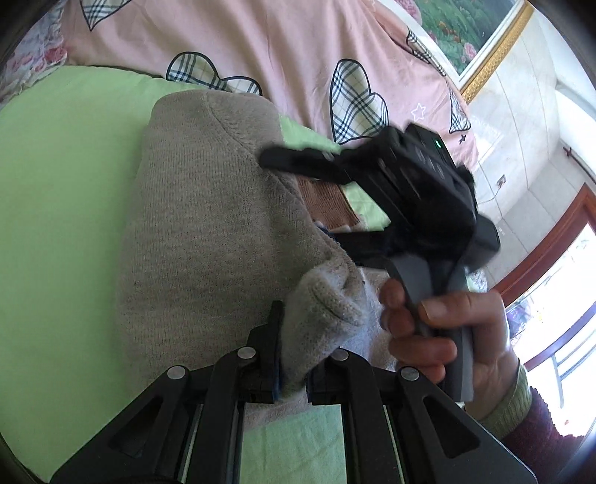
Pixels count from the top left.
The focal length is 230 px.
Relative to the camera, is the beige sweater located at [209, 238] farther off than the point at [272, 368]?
yep

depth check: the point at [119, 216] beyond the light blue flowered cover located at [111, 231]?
not in this picture

